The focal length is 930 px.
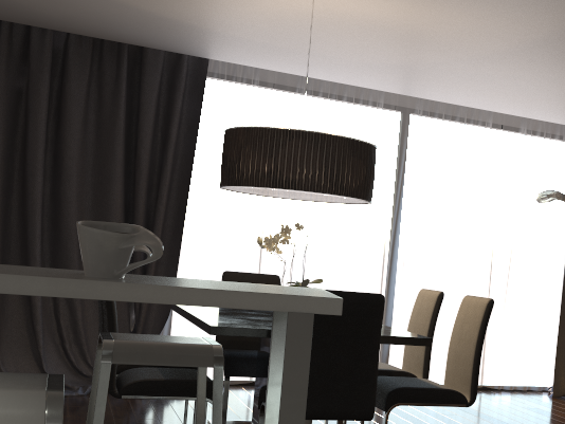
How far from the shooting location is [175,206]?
7492 millimetres

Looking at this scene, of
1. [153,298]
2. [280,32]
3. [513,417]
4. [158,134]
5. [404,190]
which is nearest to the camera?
[153,298]

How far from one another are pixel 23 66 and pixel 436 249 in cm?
359

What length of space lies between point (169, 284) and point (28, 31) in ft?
17.7

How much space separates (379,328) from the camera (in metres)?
4.02

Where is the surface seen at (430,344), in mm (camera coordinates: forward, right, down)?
(4370, 691, 627)

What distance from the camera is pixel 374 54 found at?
6374 mm

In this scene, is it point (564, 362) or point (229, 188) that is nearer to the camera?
point (229, 188)

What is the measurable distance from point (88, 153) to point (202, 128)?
0.91 metres

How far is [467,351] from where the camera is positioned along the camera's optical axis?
4789 mm

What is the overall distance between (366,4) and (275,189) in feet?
4.10

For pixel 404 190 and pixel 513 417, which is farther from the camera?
pixel 404 190

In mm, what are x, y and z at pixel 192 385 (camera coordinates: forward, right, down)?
(4367, -406, 793)

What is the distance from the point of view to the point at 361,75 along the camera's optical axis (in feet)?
23.4

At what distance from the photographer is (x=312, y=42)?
247 inches

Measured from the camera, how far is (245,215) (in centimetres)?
780

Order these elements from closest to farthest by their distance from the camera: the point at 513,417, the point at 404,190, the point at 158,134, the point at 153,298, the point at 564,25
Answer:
1. the point at 153,298
2. the point at 564,25
3. the point at 513,417
4. the point at 158,134
5. the point at 404,190

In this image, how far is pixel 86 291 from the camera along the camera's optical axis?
6.93ft

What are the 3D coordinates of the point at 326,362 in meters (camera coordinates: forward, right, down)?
(3.98, 0.18, 0.64)

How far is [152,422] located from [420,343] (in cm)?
222

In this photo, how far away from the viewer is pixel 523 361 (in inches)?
337

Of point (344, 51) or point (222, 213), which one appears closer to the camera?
point (344, 51)

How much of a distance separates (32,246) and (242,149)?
107 inches
